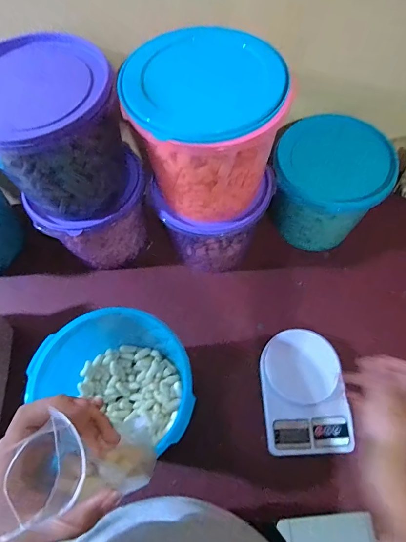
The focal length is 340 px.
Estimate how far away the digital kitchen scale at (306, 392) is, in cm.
58.4
